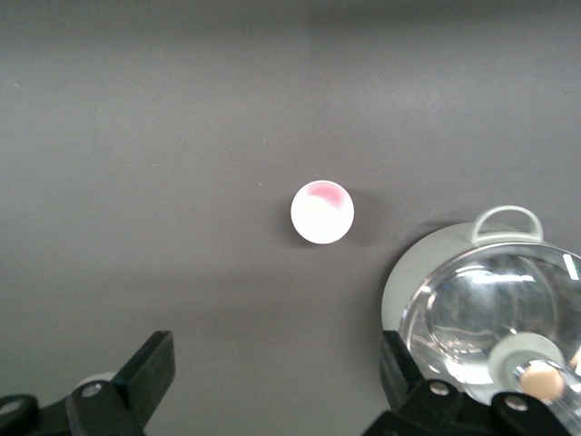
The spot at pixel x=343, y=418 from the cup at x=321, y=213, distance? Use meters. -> I'd say 0.329 meters.
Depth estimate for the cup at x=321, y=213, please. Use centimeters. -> I'd say 47.8 centimeters.
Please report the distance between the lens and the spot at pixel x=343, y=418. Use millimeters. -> 546 millimeters, roughly.
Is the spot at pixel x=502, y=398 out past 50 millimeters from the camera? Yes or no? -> Yes.
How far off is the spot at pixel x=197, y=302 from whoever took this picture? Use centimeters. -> The camera is 54.4 centimeters from the spot at pixel x=197, y=302.
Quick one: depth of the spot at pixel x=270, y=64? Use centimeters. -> It's roughly 48.6 centimeters from the lens.
